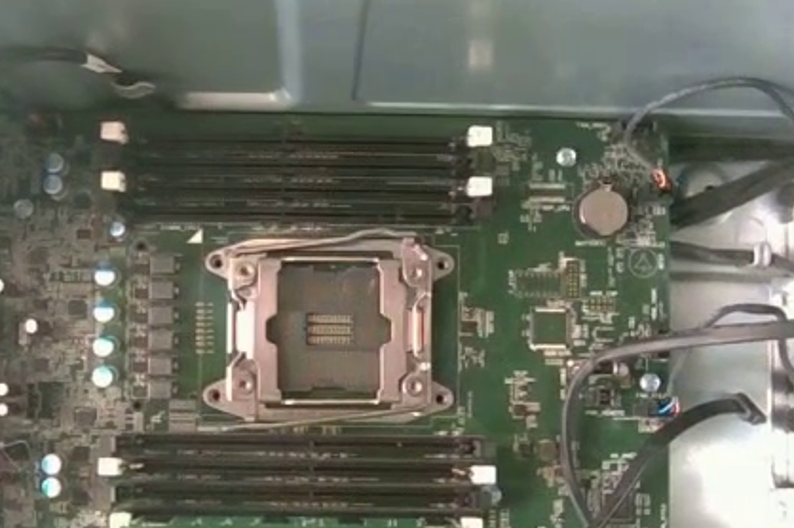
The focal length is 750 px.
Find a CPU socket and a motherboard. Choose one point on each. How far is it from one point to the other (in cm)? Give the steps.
CPU socket: at (329, 325), depth ≈ 31.1 cm
Motherboard: at (278, 348), depth ≈ 30.9 cm
Gap across the image ≈ 2.3 cm
Depth gap = 31.1 − 30.9 = 0.2 cm
Distance = √(gap across the image² + depth gap²) = √(2.3² + 0.2²) = 2.3 cm
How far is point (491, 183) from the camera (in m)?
0.30
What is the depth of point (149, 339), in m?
0.31
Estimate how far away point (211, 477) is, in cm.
30.9
